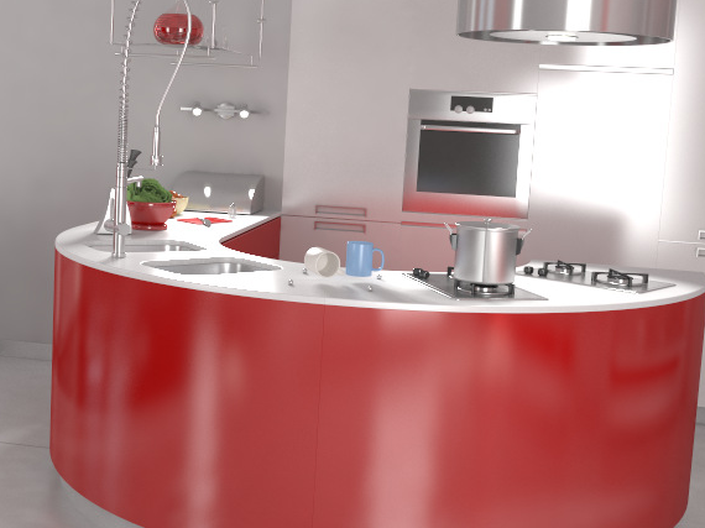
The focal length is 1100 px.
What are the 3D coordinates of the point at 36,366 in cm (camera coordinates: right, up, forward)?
(-164, -53, 560)

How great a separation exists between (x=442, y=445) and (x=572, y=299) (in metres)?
0.59

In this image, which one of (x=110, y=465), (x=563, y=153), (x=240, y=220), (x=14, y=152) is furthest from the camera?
(x=14, y=152)

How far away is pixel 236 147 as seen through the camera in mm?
5477

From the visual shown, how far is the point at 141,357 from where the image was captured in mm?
3307

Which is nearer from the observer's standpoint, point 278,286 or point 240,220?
point 278,286

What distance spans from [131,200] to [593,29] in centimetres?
201

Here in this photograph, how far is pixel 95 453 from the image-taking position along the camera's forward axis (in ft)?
11.5

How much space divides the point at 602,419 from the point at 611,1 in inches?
47.4

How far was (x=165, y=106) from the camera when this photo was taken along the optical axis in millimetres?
5495

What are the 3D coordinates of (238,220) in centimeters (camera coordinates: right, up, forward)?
(-52, 20, 493)

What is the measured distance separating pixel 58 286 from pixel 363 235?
2.02 meters

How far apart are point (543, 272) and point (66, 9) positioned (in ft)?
10.1

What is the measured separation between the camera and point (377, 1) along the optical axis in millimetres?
5294

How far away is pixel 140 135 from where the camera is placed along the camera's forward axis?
218 inches

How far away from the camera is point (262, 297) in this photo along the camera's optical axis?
310cm

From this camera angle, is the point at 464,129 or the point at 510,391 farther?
the point at 464,129

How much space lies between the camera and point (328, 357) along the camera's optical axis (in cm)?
308

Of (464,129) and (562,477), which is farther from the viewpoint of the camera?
(464,129)

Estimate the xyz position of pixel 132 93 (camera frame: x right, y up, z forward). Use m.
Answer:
(-1.12, 0.87, 5.51)

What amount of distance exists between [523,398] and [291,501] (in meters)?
0.72

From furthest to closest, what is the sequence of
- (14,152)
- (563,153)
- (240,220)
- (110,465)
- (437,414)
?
1. (14,152)
2. (563,153)
3. (240,220)
4. (110,465)
5. (437,414)

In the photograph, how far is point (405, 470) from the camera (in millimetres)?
3124
